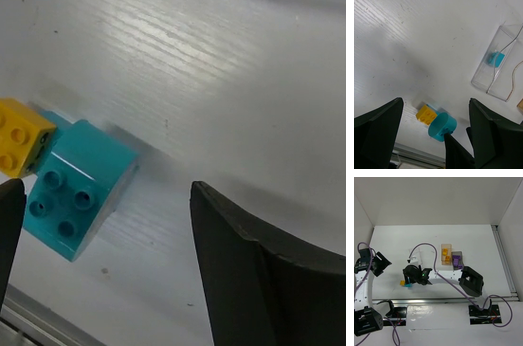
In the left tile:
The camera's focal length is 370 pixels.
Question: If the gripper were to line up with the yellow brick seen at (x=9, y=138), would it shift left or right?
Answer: Left

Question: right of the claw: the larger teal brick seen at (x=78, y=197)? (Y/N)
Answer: N

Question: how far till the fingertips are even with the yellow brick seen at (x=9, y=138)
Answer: About 0.038 m

